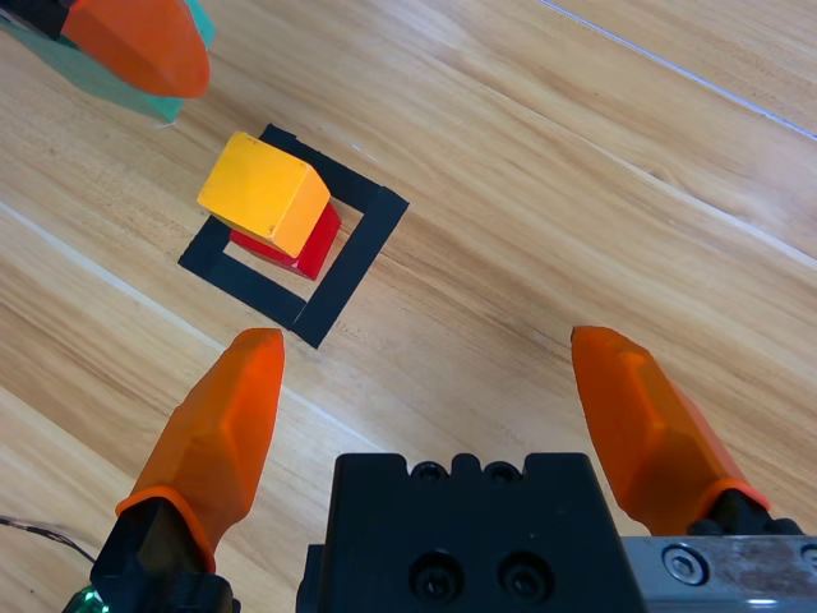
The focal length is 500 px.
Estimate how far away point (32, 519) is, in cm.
28.7
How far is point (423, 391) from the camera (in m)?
0.285
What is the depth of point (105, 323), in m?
0.300
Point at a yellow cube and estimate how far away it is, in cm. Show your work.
Location: (264, 192)
Opposite edges: (214, 167), (316, 219)
Span in the image = √((316 − 214)² + (219 − 167)²) = 114 px
True span ≈ 5.1 cm
Distance = focal length × true span ÷ span in the image = 500 × 5.1 ÷ 114 = 22.4 cm
